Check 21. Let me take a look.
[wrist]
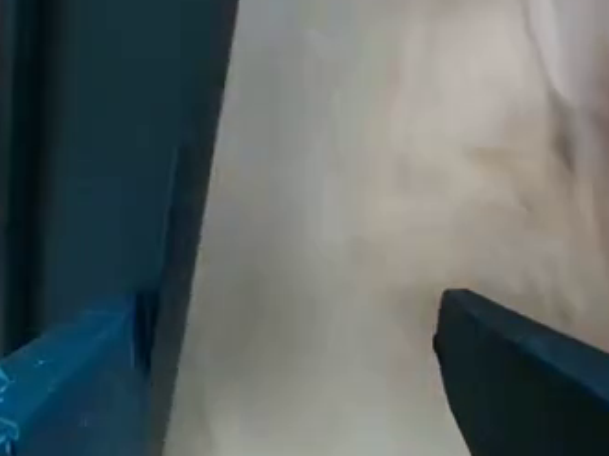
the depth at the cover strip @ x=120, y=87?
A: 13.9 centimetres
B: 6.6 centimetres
A
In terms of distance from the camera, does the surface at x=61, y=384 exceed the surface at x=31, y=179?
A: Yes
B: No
B
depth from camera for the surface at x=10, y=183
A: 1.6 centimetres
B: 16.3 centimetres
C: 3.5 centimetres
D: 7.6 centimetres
B
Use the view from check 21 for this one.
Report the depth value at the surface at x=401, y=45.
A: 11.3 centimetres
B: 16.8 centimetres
A
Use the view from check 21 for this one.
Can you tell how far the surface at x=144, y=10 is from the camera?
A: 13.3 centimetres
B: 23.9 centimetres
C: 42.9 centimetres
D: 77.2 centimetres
A
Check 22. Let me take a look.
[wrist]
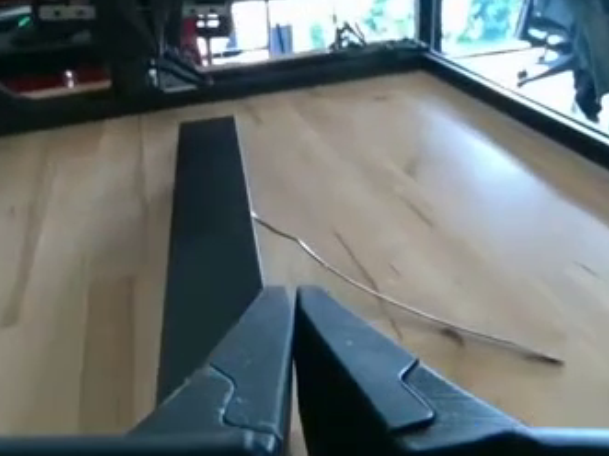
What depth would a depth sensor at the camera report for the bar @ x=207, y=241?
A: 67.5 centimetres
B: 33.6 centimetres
B
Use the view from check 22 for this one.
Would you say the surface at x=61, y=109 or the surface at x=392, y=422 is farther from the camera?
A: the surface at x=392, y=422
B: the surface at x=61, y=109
B
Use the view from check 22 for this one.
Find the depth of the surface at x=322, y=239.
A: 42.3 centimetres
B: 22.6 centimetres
A
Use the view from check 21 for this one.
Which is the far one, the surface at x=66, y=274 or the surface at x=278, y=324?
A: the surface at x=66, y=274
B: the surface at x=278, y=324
A
